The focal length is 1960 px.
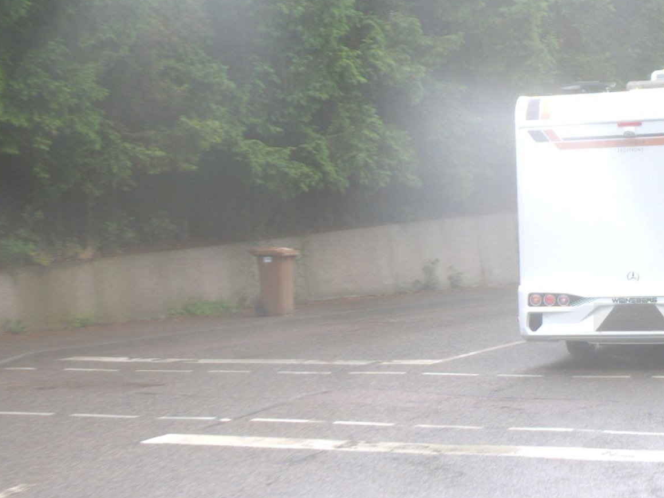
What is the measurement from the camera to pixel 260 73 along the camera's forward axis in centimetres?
2825

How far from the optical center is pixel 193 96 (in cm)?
2587

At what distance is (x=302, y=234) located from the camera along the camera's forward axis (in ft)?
101

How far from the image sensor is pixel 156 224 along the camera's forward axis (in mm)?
27445

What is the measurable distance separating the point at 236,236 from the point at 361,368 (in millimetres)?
10148

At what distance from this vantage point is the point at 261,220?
3013cm

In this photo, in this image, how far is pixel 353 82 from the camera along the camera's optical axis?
3032cm

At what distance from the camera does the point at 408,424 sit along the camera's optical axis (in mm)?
14581

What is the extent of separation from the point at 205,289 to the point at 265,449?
1497 centimetres

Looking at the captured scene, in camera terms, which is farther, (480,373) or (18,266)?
(18,266)

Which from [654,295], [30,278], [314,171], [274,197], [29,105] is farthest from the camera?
[274,197]

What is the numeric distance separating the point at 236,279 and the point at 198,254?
3.30ft

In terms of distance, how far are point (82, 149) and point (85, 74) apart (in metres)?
1.29

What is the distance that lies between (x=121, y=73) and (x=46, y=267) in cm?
309

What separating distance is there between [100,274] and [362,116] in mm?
6499

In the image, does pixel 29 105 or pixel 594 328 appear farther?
pixel 29 105

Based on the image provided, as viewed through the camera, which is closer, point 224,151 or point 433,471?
point 433,471

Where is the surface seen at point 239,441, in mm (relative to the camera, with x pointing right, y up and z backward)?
(-623, -1288, -13232)

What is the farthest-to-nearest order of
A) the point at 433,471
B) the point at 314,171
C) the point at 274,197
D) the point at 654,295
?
1. the point at 274,197
2. the point at 314,171
3. the point at 654,295
4. the point at 433,471

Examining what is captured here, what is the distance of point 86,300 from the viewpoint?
24942 mm

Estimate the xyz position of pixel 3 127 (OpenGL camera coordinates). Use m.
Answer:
(-3.68, 1.35, -21.96)

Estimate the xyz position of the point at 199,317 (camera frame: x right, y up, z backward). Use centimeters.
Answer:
(-184, -95, -2713)

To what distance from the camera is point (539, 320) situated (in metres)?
18.0
